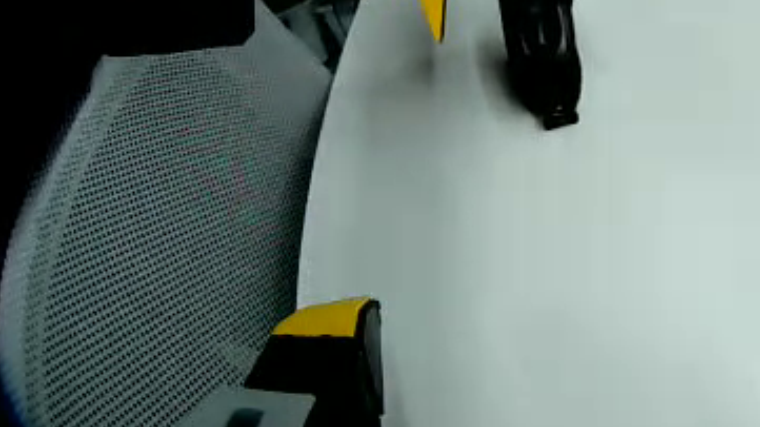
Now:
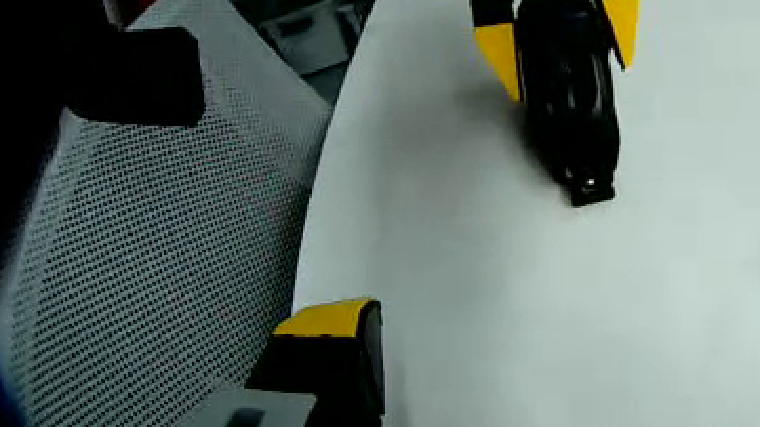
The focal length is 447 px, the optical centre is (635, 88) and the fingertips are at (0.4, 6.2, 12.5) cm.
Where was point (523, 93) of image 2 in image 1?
[503, 42]
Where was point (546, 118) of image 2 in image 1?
[522, 59]
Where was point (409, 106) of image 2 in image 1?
[403, 71]
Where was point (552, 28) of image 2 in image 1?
out of view
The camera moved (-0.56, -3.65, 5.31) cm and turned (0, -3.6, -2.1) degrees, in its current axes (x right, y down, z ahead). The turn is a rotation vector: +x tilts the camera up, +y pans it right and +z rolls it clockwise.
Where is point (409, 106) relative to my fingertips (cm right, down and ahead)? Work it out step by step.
Same point in image 1: (403, 71)
Lens distortion: too large to triangulate
Depth by eye ≈ 29.5 cm
Right of the camera ≈ -16.4 cm
Down from the camera ≈ 1.3 cm
Offset = (right, down, depth) - fingertips = (-16.4, 1.3, 29.5) - (0.4, 6.2, 12.5) = (-16.8, -4.9, 17.0) cm
Between the fingers? no
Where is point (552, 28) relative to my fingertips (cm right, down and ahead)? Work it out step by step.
Same point in image 1: out of view, so can't triangulate
Depth by eye ≈ 20.7 cm
Right of the camera = (x - centre x) · depth / focal length = (552 - 635) · 20.7 / 447 = -3.8 cm
Down from the camera = (y - centre y) · depth / focal length = (28 - 88) · 20.7 / 447 = -2.8 cm
Offset = (right, down, depth) - fingertips = (-3.8, -2.8, 20.7) - (0.4, 6.2, 12.5) = (-4.2, -9.0, 8.2) cm
Between the fingers? no
